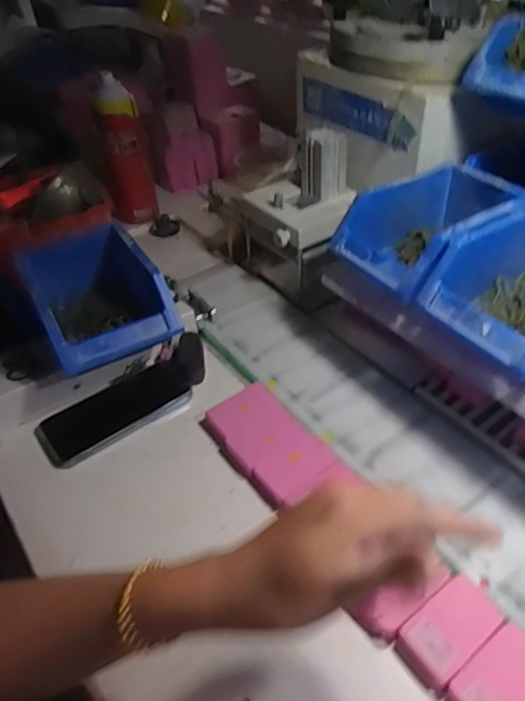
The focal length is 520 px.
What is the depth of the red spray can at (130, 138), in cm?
79.3
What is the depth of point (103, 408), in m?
0.540
